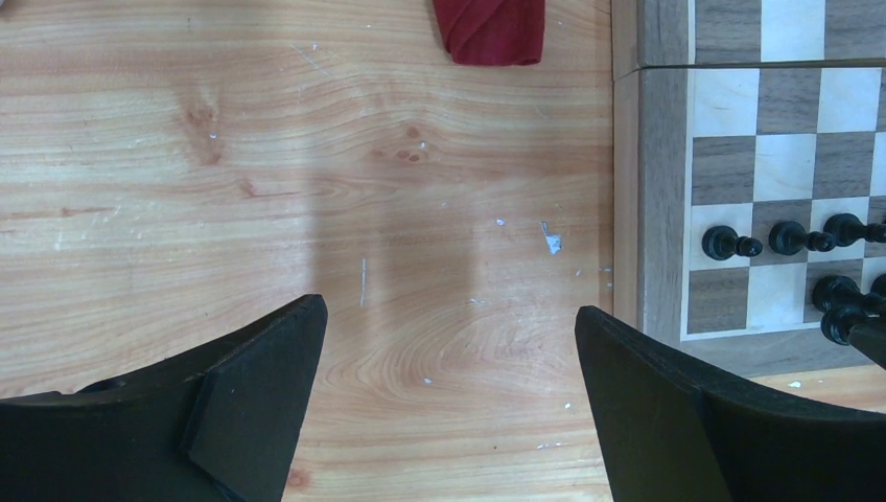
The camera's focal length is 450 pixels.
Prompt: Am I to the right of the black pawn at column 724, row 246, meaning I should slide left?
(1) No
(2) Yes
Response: (1)

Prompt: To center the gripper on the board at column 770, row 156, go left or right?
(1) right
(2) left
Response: (1)

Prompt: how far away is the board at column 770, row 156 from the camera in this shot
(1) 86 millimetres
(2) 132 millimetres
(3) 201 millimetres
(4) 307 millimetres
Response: (3)

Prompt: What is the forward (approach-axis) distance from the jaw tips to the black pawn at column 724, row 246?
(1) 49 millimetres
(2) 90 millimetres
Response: (1)

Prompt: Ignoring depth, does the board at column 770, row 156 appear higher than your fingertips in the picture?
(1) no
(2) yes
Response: (2)

